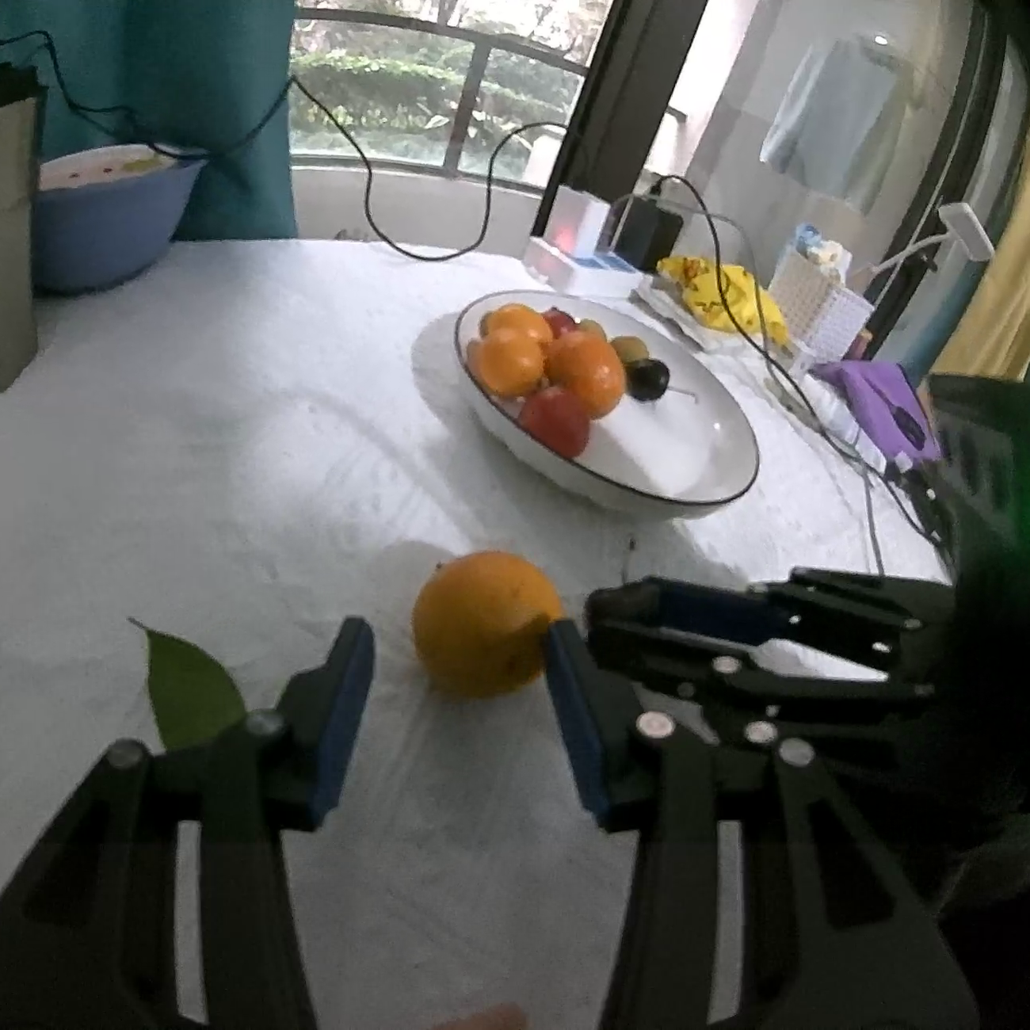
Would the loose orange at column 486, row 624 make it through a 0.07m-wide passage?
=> yes
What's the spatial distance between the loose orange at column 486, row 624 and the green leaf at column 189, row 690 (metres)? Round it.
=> approximately 0.09m
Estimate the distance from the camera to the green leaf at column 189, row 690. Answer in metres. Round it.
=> approximately 0.12m
